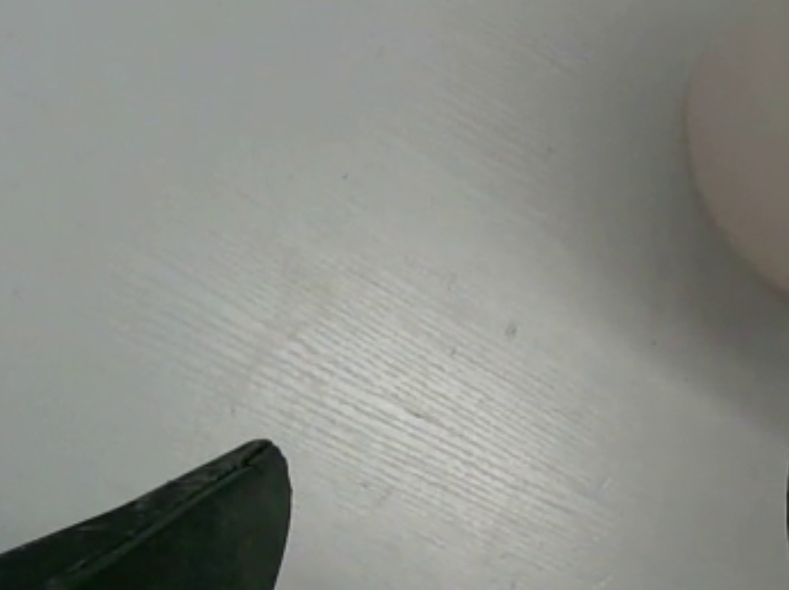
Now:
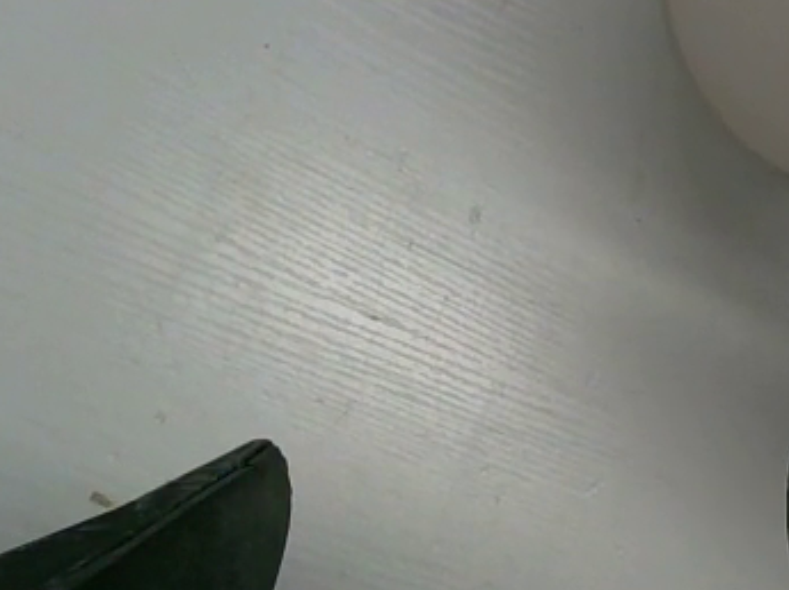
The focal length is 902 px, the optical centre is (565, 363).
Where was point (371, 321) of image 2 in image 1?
[414, 417]
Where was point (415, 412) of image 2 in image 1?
[445, 501]
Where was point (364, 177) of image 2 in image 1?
[418, 292]
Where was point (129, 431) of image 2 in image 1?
hidden
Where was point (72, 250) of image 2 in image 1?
[164, 339]
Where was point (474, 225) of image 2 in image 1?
[510, 339]
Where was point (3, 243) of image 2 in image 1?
[108, 330]
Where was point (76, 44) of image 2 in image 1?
[187, 167]
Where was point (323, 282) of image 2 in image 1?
[375, 380]
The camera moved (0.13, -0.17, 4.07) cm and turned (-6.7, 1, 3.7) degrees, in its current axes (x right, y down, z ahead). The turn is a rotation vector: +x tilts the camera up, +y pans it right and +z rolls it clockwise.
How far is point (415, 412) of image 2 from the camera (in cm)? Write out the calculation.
Same point in image 1: (445, 501)
Lens distortion: small
Without the rotation = (445, 501) rotated by (6.7, -1, -3.7) degrees = (436, 403)
Shift in x = 436 - 415 = 21 px
Pixels from centre = 436 - 565 = -129 px
Depth = (focal length · move right - pixels from centre · move ahead) / shift = (902 · 0.13 - (-129) · 4.07) / 21 = (117.26 - (-525.03)) / 21 = 642.29 / 21 = 30.6 cm
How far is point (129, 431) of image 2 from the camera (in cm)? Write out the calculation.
Same point in image 1: hidden, so can't triangulate
Depth by eye ≈ 27.8 cm
